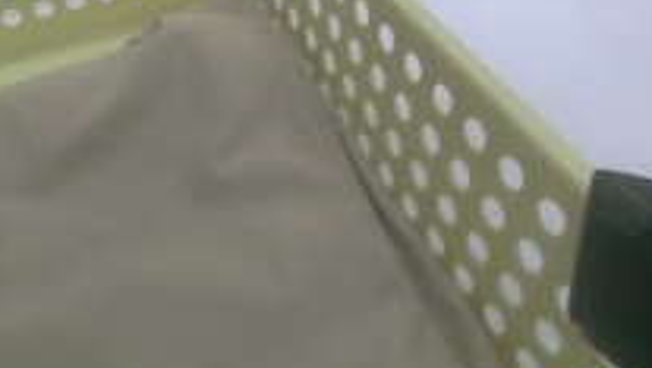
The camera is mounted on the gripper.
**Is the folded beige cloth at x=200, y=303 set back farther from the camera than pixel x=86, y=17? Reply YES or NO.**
NO.

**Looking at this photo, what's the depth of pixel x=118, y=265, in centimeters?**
Around 21.4 cm.

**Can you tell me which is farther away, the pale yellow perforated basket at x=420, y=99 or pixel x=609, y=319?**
The pale yellow perforated basket at x=420, y=99.

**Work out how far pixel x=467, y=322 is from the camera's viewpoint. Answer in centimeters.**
Looks like 20.4 cm.

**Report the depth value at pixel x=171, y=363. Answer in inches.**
Maybe 7.6 in.

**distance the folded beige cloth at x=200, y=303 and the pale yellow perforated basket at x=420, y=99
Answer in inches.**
They're about 3.5 in apart.

